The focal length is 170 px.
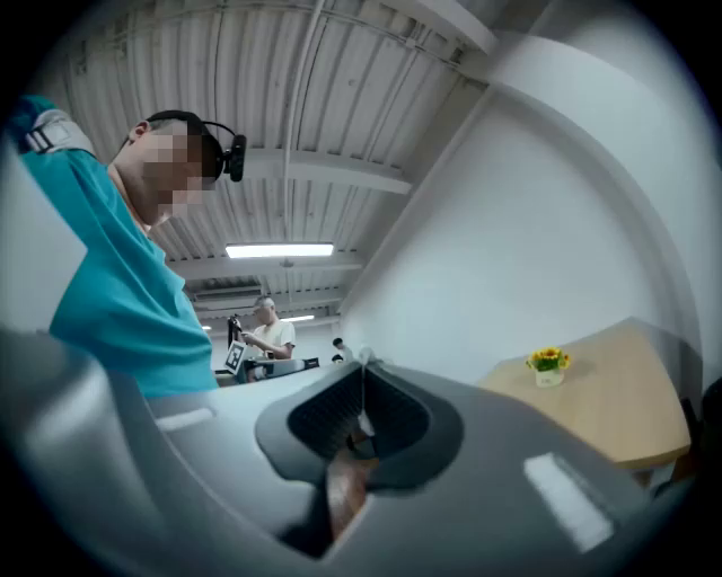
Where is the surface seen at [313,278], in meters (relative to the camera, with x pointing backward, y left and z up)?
(-3.861, 1.141, 0.106)

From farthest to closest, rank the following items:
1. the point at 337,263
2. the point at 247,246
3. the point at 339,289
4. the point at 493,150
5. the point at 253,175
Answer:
1. the point at 339,289
2. the point at 337,263
3. the point at 247,246
4. the point at 253,175
5. the point at 493,150

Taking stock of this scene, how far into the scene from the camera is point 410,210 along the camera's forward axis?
197.0 centimetres

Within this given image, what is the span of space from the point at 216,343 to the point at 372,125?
592.2 centimetres

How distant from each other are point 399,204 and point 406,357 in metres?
2.135

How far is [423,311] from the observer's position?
2001mm

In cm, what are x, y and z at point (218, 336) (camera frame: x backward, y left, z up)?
(-389.9, 412.4, -152.3)

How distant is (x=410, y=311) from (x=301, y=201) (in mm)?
2009

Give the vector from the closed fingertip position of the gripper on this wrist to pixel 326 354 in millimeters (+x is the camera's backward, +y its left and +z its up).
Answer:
(-4537, 1019, -2005)

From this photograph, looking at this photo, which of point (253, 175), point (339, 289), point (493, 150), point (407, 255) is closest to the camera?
point (493, 150)

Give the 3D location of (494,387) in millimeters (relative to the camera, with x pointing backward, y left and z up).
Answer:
(-719, -743, -582)

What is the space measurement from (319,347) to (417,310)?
3592mm

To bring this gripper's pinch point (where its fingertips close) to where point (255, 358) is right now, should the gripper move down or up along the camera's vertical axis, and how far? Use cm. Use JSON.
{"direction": "down", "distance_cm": 10.7}

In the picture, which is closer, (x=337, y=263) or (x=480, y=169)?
(x=480, y=169)

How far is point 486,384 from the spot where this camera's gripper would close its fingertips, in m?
1.176

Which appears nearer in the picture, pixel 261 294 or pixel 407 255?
pixel 407 255

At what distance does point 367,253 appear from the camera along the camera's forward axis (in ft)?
9.603

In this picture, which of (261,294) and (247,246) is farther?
(261,294)

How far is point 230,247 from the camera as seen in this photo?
1.450 metres

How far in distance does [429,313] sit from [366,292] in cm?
170.4

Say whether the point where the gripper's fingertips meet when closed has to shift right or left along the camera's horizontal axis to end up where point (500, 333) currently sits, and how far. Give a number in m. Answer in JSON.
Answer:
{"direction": "right", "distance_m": 1.138}

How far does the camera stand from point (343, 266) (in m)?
3.031

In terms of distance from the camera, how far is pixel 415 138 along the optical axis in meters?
1.468

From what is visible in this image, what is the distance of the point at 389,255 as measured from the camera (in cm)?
255.1

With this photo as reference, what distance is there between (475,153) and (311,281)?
3736mm

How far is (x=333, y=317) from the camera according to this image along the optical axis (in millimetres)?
4855

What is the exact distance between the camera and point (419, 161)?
62.21 inches
